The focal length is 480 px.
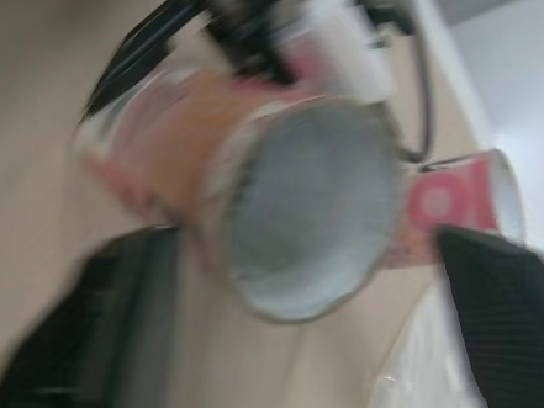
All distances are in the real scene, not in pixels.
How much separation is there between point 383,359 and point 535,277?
388 mm

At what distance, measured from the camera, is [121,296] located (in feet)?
0.221

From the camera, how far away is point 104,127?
7.36 inches

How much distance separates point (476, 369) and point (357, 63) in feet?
0.387

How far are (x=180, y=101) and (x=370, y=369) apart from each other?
337mm

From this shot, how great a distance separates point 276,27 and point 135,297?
140mm

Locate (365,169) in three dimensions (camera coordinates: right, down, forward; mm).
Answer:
(26, -10, 135)

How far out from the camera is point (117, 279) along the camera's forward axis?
2.78 inches

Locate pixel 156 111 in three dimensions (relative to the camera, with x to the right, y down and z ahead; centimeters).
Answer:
(-4.0, -3.2, 16.4)

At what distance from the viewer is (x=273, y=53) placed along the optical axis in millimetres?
186

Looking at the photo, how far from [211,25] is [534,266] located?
0.555ft

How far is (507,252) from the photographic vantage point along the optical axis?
0.261 feet

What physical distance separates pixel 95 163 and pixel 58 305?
5.34 inches

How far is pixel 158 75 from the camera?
7.37 inches

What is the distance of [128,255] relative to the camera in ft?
0.251

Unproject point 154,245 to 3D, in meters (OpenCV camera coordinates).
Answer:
(-0.020, 0.007, 0.082)

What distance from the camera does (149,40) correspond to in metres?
0.197

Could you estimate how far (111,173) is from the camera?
0.584 ft
